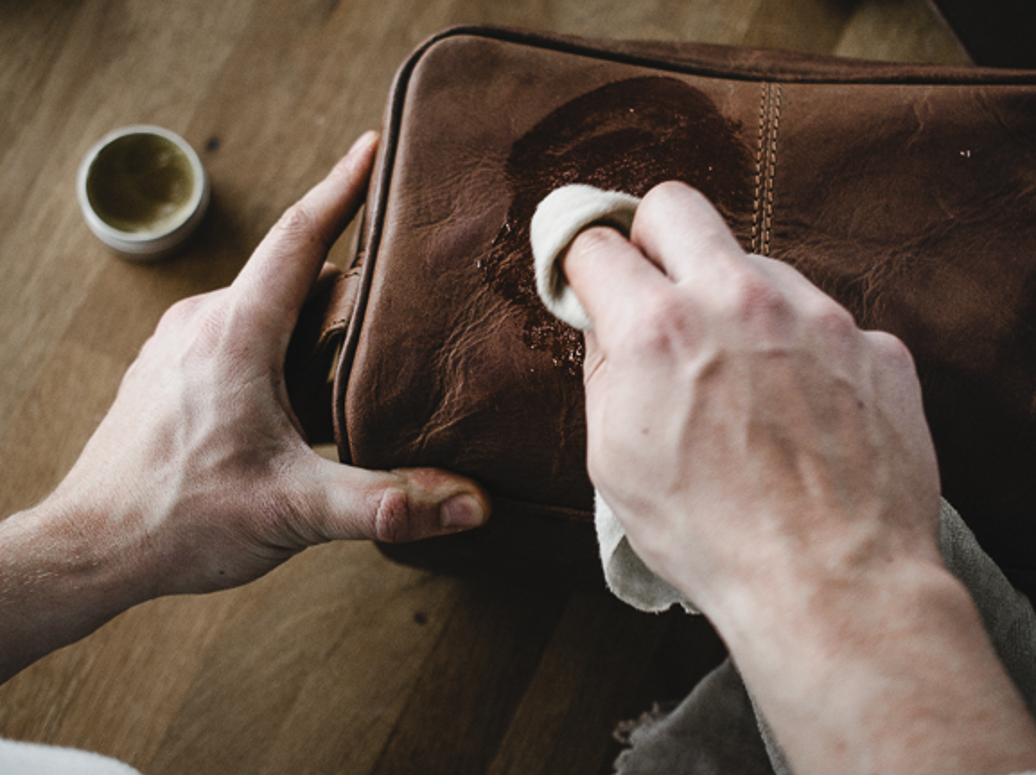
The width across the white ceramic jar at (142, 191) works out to 60 millimeters.
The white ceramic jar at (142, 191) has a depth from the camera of 381 millimeters.
